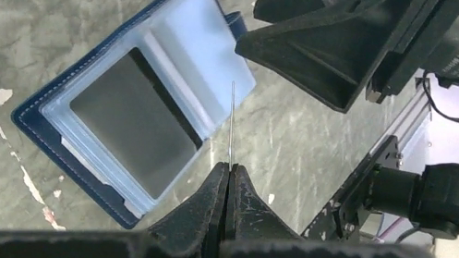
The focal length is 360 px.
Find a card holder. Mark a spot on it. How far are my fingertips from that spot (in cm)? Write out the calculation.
Where the fingertips would meet: pixel (249, 173), depth ≈ 14.9 cm
Card holder: pixel (125, 120), depth ≈ 21.6 cm
Forward = object depth − fingertip depth = 21.6 − 14.9 = 6.7 cm
Right of the fingertips ≈ -7.4 cm
Down from the fingertips ≈ -2.3 cm
Straight-line distance = √(forward² + right² + down²) = √(6.7² + (-7.4)² + (-2.3)²) = 10.2 cm
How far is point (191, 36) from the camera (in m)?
0.245
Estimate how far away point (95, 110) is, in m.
0.202
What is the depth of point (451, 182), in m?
0.429
